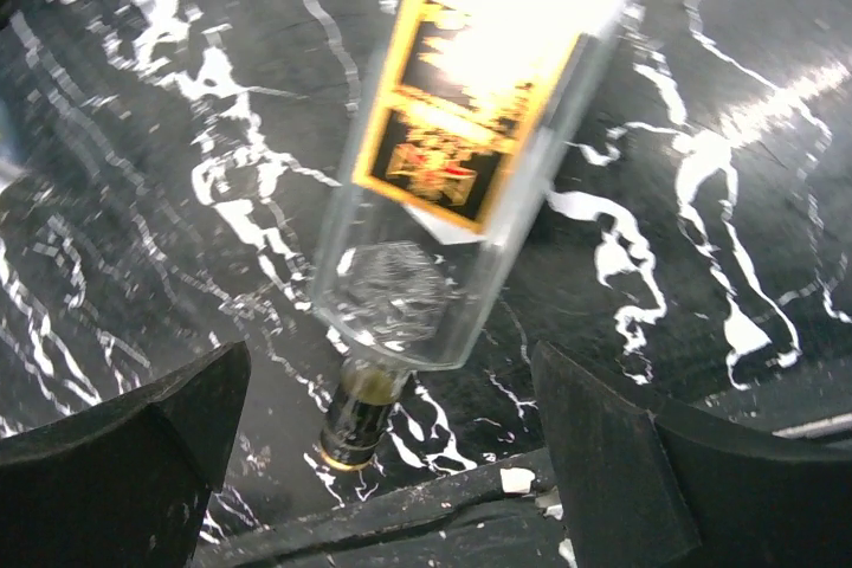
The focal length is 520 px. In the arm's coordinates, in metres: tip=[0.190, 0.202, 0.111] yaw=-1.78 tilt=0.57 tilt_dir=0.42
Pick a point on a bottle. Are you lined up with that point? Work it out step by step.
Bottle: at (489, 68)
Where the gripper would land: (421, 310)
Gap right in the image ≈ 0.017 m
Gap up in the image ≈ 0.076 m
Image right, in the arm's axes = (cos(yaw), sin(yaw)) = (cos(-1.78), sin(-1.78)) = (-0.208, -0.978)
Image up, in the arm's axes = (-sin(yaw), cos(yaw)) = (0.978, -0.208)
Move = gap right * image right + gap up * image up = 0.017 * (-0.208, -0.978) + 0.076 * (0.978, -0.208) = (0.071, -0.032) m
New position = tip + move = (0.190, 0.202) + (0.071, -0.032) = (0.261, 0.170) m
Distance to move = sqrt(0.071^2 + (-0.032)^2) = 0.078 m
Lined up (within 0.02 m)? 0.078 >= 0.02, so no
